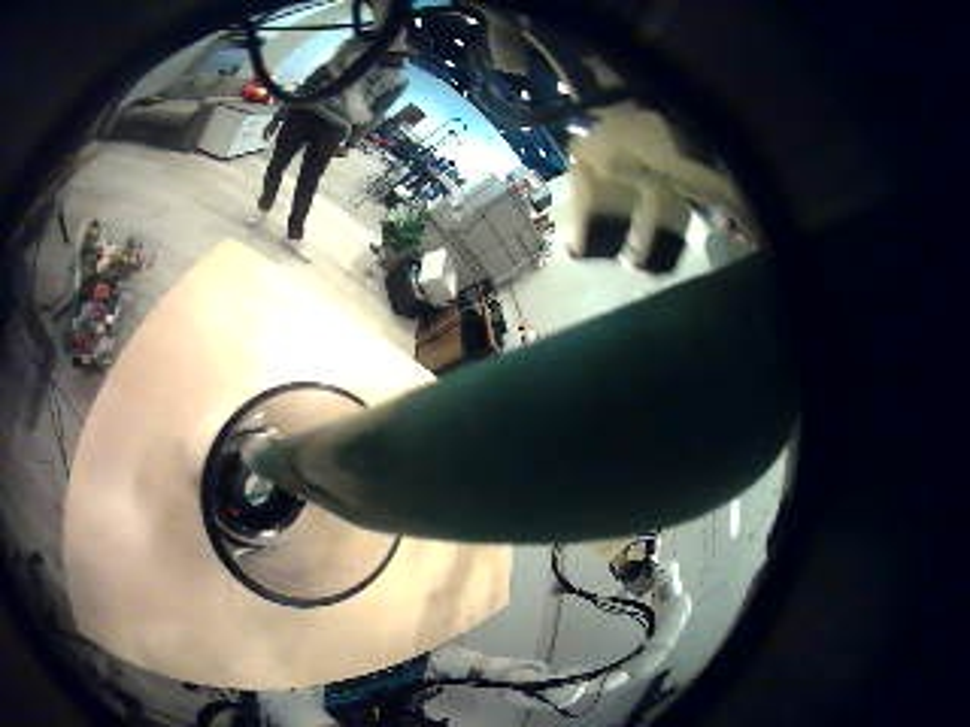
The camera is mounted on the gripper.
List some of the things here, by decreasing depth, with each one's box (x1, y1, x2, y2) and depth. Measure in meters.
1. white box: [418, 248, 458, 306]; 1.628 m
2. gray cabinet: [421, 179, 546, 288]; 1.593 m
3. green plant: [382, 209, 427, 254]; 1.385 m

